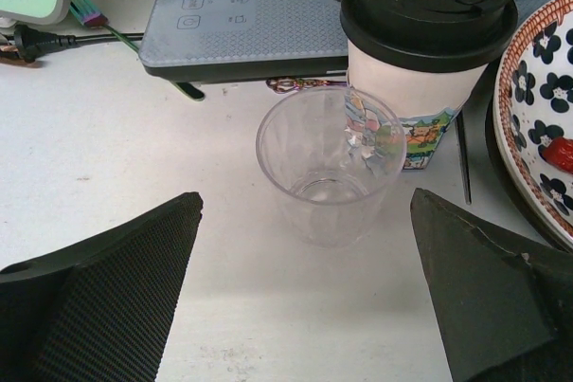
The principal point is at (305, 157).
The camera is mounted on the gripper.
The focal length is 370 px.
Along the camera axes (x right, y down, z forward), how far is the coffee cup from the camera in each direction? Give signed values in meters.
0.055, -0.063, 0.163
